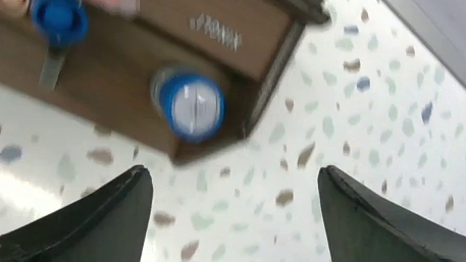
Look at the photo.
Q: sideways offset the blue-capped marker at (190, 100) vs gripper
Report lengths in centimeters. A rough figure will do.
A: left: 2 centimeters
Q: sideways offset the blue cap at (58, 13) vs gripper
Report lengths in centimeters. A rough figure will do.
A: left: 6 centimeters
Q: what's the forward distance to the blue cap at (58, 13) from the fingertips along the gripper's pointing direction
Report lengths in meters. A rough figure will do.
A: 0.03 meters
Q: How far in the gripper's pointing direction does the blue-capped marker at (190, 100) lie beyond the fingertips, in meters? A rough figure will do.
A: 0.04 meters
